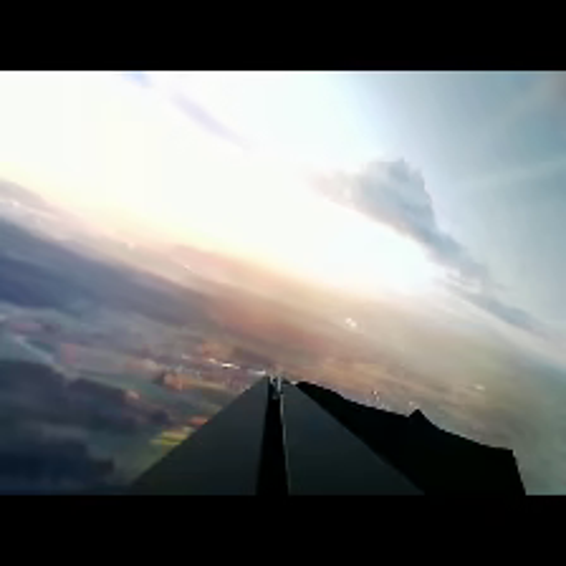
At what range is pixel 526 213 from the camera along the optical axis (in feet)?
2.307

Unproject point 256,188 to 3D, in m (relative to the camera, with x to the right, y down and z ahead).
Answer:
(-0.006, -0.088, 0.506)

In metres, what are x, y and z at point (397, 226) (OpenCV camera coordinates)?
(0.132, -0.066, 0.595)

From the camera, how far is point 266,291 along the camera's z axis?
0.519 m

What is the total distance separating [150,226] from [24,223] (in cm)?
9.1

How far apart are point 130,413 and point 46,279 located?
11.8cm

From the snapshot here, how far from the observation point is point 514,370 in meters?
0.711

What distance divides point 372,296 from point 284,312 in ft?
0.338

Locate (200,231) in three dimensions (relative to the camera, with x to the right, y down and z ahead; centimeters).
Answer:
(-5.0, -5.0, 48.1)

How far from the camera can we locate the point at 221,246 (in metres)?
0.492

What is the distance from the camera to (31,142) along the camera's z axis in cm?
41.0

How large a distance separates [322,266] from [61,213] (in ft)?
0.763

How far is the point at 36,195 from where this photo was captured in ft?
1.358

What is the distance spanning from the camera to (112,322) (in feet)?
1.470

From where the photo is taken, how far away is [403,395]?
2.015ft

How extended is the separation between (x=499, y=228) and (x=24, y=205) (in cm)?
50.3

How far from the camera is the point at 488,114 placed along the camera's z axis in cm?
65.3

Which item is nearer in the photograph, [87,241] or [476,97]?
[87,241]

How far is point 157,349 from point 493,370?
412mm

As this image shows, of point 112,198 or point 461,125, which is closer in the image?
point 112,198

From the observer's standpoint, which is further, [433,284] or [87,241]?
[433,284]
